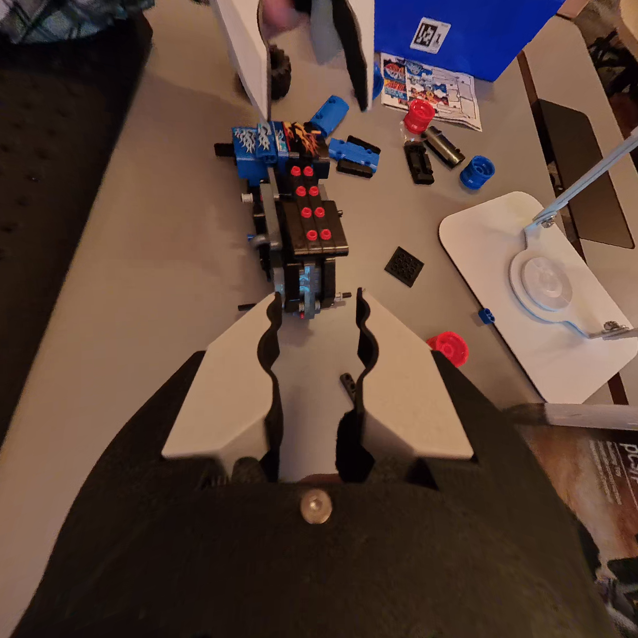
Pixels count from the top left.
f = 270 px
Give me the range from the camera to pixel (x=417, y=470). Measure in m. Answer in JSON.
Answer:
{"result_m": 0.064}
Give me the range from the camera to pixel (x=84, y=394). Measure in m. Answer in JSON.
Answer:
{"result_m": 0.181}
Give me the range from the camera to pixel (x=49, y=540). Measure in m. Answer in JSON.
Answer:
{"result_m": 0.156}
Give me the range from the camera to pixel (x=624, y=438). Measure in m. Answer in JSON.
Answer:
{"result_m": 0.135}
